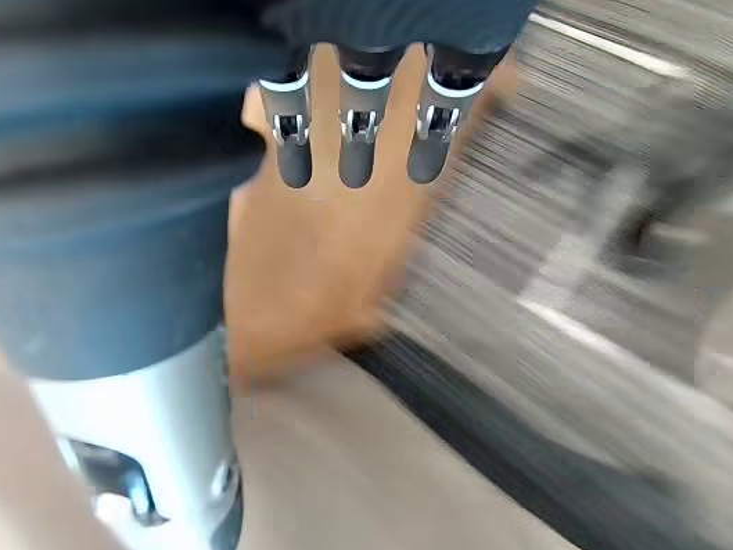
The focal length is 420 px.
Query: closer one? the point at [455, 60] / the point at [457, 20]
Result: The point at [457, 20] is nearer the lens.
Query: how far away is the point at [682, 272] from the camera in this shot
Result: About 20.8 inches.
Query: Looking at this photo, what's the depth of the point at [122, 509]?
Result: Around 3.0 inches.
